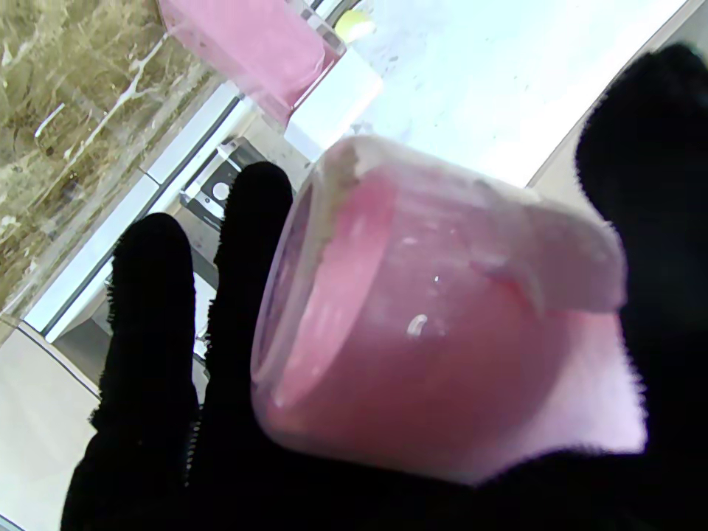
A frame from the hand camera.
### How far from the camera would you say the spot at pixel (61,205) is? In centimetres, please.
33 cm

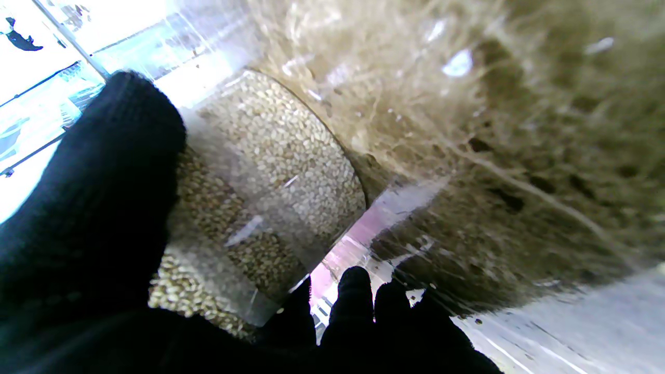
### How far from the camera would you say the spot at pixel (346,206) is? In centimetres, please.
10 cm

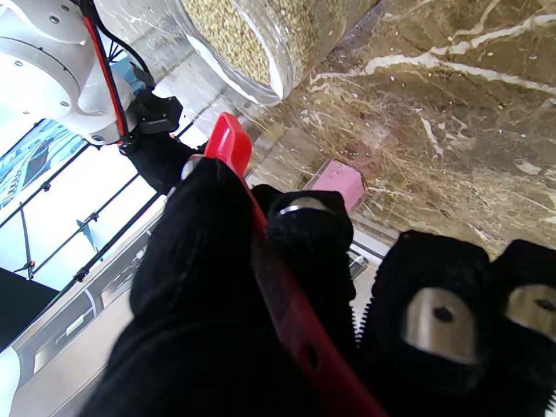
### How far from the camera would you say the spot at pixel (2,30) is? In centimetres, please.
28 cm

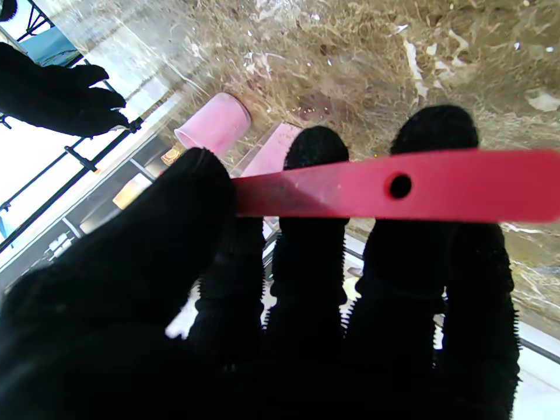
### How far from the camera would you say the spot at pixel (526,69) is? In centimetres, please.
16 cm

